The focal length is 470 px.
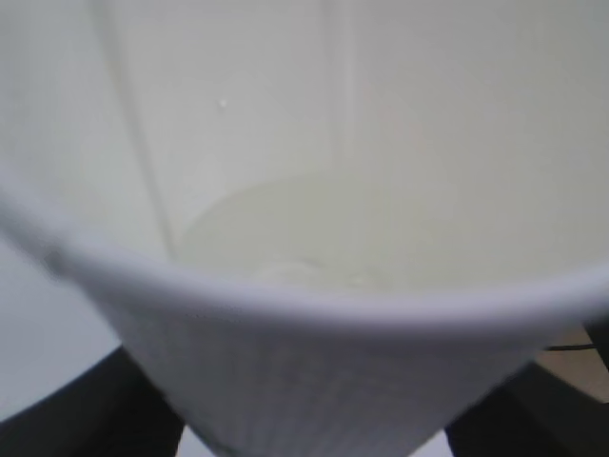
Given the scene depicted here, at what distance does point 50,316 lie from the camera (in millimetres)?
335

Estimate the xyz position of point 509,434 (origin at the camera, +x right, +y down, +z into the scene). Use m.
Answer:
(0.032, 0.035, 0.074)

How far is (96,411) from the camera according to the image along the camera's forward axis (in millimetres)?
73

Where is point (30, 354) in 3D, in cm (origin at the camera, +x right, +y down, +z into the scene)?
(-18.1, 9.4, 31.3)

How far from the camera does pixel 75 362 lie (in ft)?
1.017

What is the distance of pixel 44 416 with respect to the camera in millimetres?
72

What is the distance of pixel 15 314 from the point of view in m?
0.336

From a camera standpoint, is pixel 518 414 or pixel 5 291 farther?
pixel 5 291

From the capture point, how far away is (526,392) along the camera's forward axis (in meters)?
0.077

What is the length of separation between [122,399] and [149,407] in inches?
0.43

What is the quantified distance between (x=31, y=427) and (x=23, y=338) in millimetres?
300

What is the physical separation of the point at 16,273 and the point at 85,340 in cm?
9.2

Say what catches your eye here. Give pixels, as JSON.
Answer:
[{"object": "cup", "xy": [304, 361]}]

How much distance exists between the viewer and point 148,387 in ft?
0.282

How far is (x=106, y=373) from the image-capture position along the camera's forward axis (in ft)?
0.278
